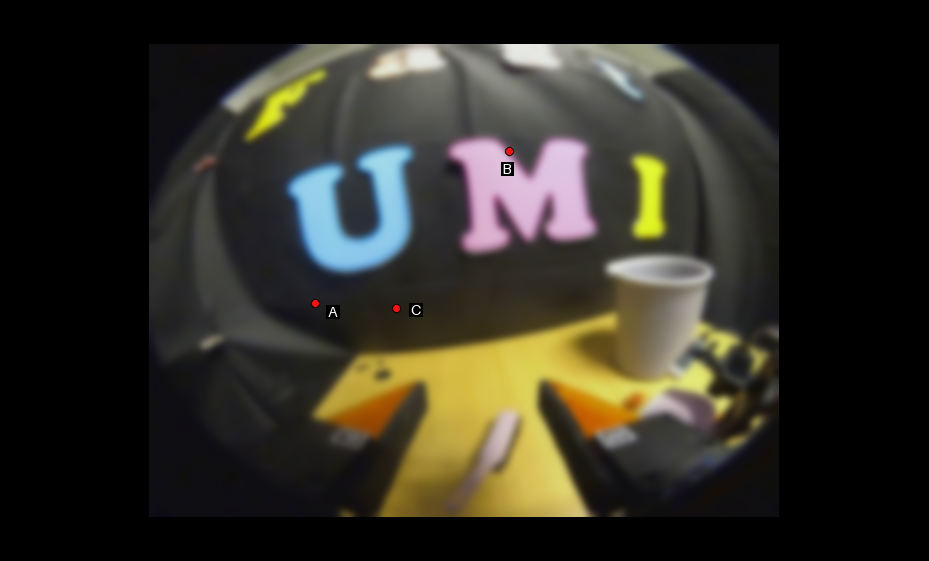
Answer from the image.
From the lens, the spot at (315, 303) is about 51.5 centimetres away.
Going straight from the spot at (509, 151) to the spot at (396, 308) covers 49.1 centimetres.
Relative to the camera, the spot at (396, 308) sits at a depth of 53.9 centimetres.
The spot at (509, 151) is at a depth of 42.2 centimetres.
